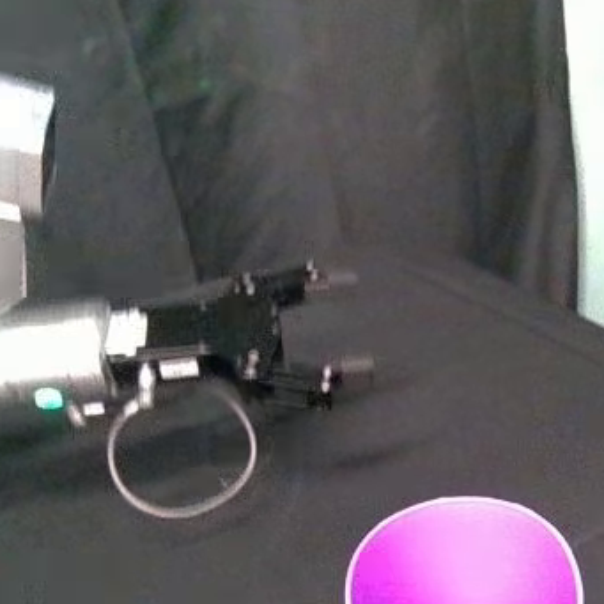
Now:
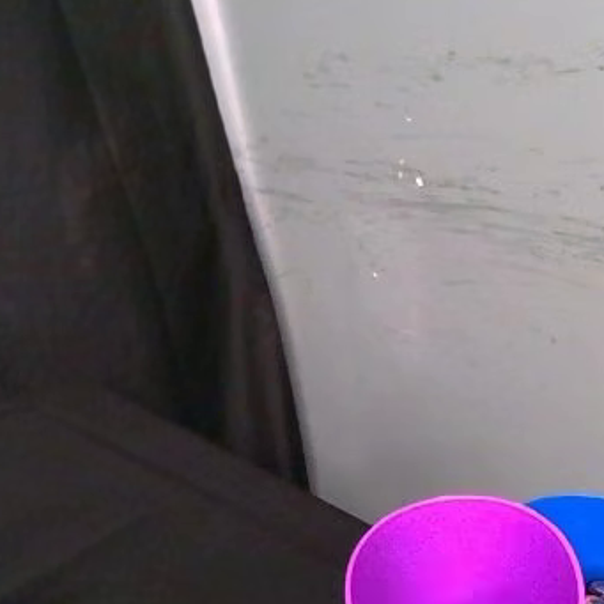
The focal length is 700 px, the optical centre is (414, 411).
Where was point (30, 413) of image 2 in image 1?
[365, 255]
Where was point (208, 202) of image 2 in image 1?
[535, 85]
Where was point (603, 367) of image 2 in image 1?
out of view
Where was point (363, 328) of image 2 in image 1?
out of view
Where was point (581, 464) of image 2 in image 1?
out of view
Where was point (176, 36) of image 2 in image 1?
out of view
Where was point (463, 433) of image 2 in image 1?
out of view
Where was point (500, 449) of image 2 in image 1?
out of view
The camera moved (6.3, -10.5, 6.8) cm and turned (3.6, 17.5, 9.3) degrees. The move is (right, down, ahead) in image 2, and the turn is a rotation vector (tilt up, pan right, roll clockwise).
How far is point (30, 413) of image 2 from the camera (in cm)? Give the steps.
In image 1: (365, 255)
Lens distortion: small
Without the rotation = (365, 255) rotated by (-3.6, -17.5, -9.3) degrees = (118, 319)
Disparity in y = 319 - 413 = -94 px
Pixels from centre = 319 - 411 = -92 px
Depth = (focal length * move down - pixels from centre * move ahead) / disparity = (700 * (-10.5) - (-92) * 6.8) / (-94) = (-7350 - (-625.6)) / (-94) = -6724.4 / (-94) = 71.5 cm
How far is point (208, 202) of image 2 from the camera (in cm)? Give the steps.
In image 1: (535, 85)
Lens distortion: small
Without the rotation = (535, 85) rotated by (-3.6, -17.5, -9.3) degrees = (270, 138)
Disparity in y = 138 - 202 = -64 px
Pixels from centre = 138 - 411 = -273 px
Depth = (focal length * move down - pixels from centre * move ahead) / disparity = (700 * (-10.5) - (-273) * 6.8) / (-64) = (-7350 - (-1856.4)) / (-64) = -5493.6 / (-64) = 85.8 cm
